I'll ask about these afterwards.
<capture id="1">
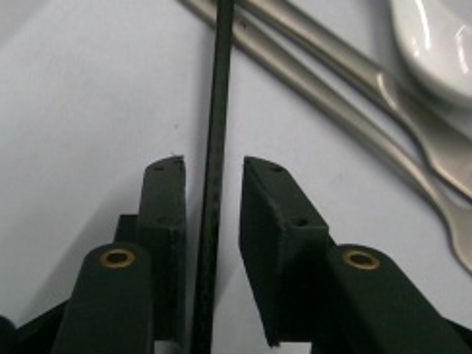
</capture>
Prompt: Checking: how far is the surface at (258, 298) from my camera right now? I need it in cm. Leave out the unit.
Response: 9

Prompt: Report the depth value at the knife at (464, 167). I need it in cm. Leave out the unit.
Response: 15

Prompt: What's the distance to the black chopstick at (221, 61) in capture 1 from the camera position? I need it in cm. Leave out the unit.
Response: 14

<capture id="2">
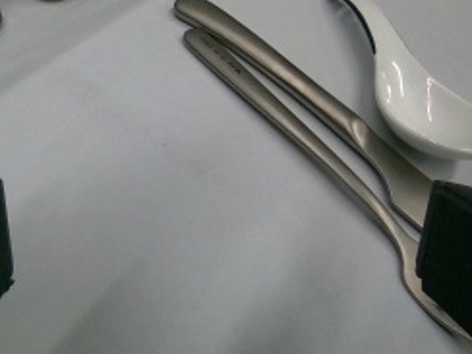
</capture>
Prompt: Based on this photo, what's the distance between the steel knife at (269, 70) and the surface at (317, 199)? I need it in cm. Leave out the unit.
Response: 7

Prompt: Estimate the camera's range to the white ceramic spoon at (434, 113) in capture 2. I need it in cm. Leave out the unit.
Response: 18

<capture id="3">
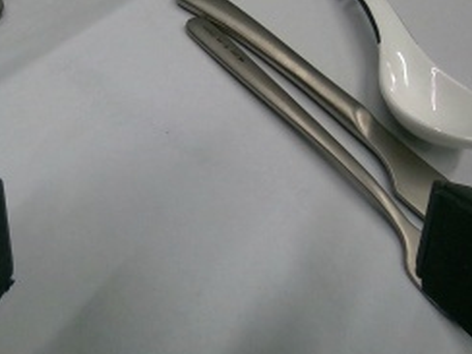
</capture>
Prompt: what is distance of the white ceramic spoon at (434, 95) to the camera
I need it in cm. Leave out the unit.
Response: 18

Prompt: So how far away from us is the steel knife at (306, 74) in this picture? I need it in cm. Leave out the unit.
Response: 18

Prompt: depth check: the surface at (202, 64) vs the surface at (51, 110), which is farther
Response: surface at (202, 64)

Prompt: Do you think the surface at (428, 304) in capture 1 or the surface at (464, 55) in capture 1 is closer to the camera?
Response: surface at (428, 304) in capture 1

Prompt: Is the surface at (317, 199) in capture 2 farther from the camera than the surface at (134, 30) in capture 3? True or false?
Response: False.

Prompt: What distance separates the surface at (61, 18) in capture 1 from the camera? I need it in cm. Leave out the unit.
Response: 14

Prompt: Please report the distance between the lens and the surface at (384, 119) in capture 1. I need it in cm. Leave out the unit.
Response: 16

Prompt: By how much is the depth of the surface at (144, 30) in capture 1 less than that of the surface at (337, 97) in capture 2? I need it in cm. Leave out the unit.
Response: 4

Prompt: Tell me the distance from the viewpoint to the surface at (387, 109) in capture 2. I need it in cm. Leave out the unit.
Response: 17

